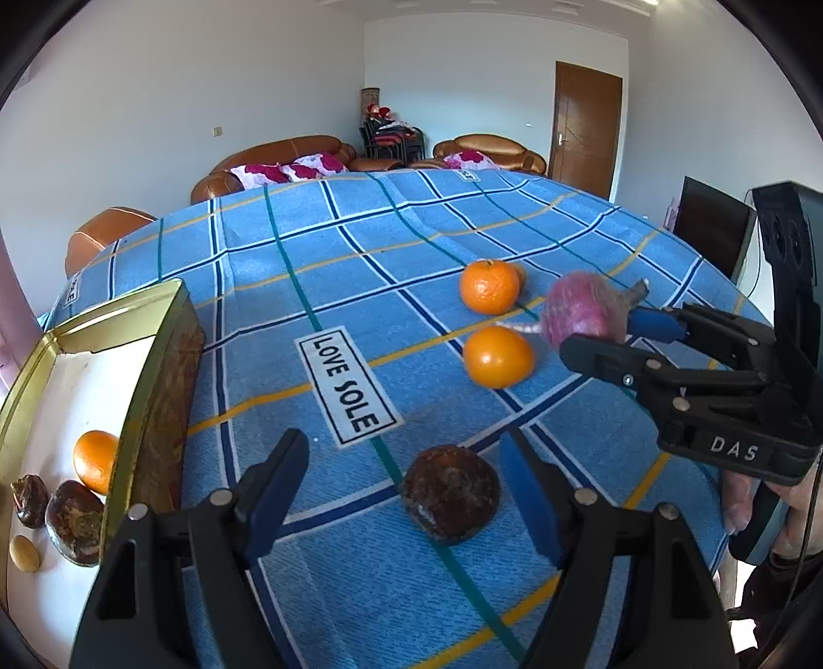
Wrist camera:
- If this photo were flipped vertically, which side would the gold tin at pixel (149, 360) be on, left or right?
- left
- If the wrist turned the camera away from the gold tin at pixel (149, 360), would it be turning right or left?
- right
